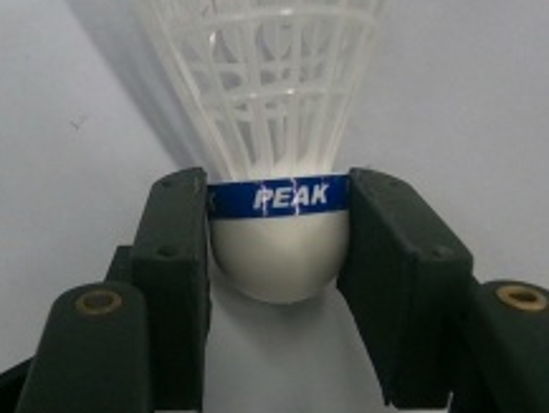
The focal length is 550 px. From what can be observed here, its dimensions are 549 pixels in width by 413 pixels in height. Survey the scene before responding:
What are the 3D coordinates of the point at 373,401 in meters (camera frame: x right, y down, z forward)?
(0.020, 0.040, 0.112)

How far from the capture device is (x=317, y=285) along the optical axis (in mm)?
98

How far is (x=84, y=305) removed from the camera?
0.237 ft

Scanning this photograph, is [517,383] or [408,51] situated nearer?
[517,383]

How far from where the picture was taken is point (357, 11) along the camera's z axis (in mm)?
107

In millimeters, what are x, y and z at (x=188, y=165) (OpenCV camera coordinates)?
(-16, -7, 102)

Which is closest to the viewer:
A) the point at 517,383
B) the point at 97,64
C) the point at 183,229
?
the point at 517,383

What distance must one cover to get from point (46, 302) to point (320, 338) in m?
0.057

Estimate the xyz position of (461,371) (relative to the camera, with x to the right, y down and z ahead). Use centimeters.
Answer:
(2.6, 2.3, 7.9)

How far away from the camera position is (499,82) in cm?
12.8

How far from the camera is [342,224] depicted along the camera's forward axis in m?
0.100

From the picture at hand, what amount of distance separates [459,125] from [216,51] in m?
0.057

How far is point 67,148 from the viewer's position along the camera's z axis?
0.382 feet

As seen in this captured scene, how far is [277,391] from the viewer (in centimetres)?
11.0

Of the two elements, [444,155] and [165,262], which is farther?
[444,155]

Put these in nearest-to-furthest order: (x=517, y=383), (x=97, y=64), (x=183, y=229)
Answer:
(x=517, y=383) < (x=183, y=229) < (x=97, y=64)

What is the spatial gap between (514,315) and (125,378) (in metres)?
0.050

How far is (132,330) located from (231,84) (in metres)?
0.052

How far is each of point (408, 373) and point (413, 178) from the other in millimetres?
51

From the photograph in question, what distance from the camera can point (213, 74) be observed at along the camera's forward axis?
102 millimetres

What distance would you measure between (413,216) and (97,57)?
0.255 ft

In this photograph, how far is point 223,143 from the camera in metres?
0.101

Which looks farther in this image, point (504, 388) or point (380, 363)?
point (380, 363)
